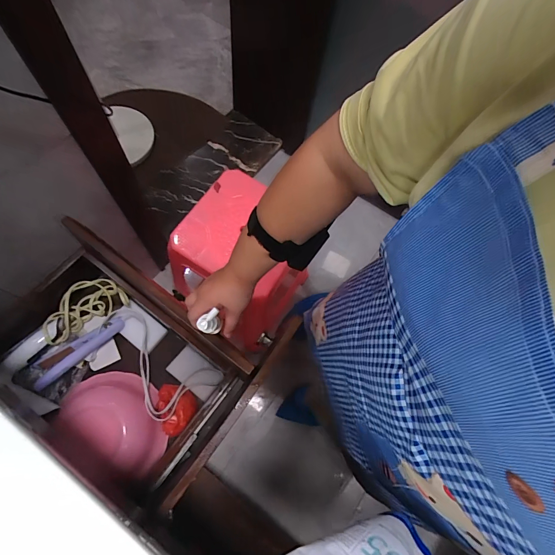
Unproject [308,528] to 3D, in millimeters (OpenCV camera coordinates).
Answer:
(94, 757, 1011)

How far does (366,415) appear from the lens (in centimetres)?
39.7

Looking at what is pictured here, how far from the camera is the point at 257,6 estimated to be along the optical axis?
0.569 metres

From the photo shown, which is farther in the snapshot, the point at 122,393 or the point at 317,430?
the point at 317,430

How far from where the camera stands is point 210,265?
0.795 meters

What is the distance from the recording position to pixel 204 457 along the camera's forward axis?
458 millimetres

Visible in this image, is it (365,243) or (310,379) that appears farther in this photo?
(365,243)

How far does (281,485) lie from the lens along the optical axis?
3.445 ft

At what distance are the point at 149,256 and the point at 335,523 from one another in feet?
3.305

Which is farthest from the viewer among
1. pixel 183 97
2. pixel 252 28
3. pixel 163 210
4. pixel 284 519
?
pixel 183 97

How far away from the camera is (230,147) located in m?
1.422

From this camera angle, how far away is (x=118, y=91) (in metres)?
1.456

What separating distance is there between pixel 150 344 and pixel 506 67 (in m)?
0.660

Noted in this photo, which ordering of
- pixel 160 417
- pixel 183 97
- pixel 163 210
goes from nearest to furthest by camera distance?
1. pixel 160 417
2. pixel 163 210
3. pixel 183 97

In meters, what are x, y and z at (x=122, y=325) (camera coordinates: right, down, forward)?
(-0.303, 0.094, 0.655)

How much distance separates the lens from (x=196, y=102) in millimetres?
1452

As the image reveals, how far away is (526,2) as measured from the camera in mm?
160

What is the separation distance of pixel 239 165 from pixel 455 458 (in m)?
1.343

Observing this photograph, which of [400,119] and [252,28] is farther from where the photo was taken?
[252,28]

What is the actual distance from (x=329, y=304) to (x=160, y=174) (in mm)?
1030

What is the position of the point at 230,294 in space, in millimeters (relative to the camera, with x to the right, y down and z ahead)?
(-64, 23, 455)

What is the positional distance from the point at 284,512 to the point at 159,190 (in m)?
1.186

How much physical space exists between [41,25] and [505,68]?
1.828 ft
